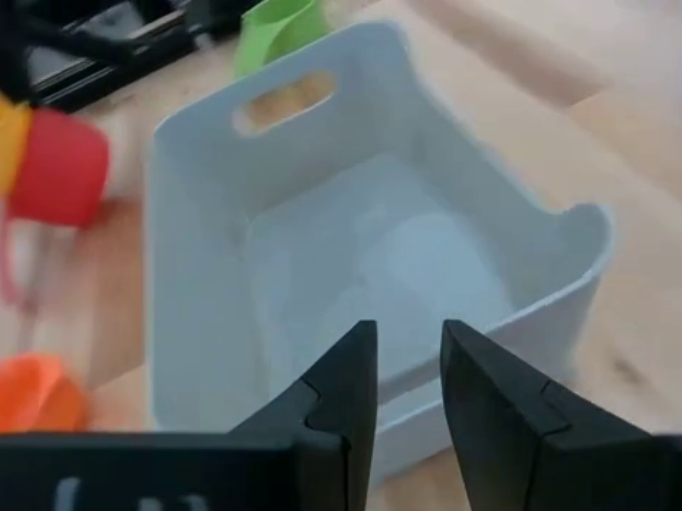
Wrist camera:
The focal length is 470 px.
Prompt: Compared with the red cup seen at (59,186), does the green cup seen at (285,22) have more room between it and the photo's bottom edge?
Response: yes

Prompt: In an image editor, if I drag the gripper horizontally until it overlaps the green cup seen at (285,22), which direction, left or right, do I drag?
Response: left

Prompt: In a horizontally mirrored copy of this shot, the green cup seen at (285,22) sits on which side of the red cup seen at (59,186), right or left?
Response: left

